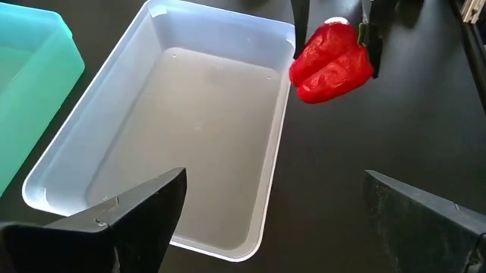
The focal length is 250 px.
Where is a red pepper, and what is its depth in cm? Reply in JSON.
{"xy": [331, 69], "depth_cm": 21.3}
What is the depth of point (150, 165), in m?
0.258
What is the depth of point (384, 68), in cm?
34.4
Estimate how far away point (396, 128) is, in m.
0.300
